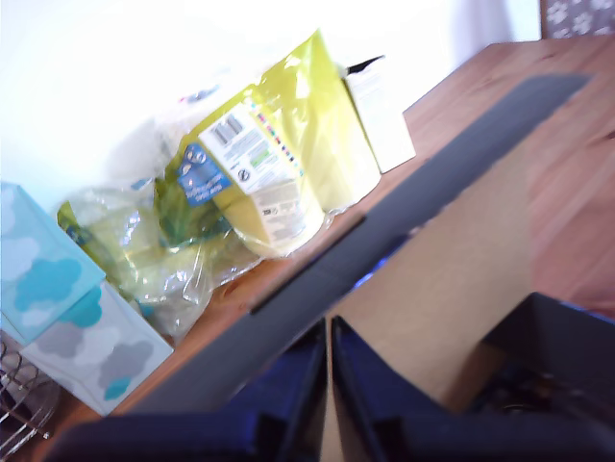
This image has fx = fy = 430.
Measured from the camera, the closer of pixel x=472, y=54 and pixel x=366, y=142 is pixel x=366, y=142.
Of pixel x=394, y=442 and pixel x=410, y=136, the one in front from the camera's view is pixel x=394, y=442.
Of pixel x=270, y=115 and pixel x=387, y=173, the one farther from the camera is pixel x=387, y=173.
